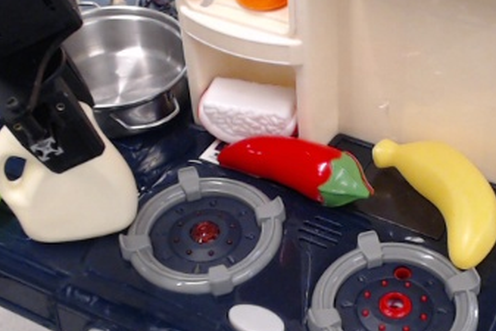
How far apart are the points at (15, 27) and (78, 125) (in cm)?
4.8
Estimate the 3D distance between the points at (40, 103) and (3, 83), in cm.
1.8
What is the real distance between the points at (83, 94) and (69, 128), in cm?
5.6
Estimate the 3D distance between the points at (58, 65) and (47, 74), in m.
0.007
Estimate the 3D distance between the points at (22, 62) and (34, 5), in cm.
2.4
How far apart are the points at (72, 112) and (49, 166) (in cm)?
3.5
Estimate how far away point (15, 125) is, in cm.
37.9
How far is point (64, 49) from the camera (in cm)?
42.4
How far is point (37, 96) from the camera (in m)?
0.374
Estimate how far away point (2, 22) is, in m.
0.363
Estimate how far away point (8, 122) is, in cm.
37.7
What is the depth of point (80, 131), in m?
0.394
